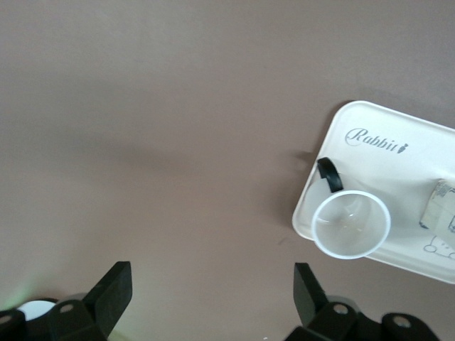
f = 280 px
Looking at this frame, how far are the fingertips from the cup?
About 32.7 cm.
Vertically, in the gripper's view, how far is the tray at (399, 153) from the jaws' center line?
7.1 cm up.
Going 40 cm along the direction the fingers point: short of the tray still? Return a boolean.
False
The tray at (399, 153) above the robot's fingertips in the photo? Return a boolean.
True.
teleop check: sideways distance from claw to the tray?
25.2 cm to the right.
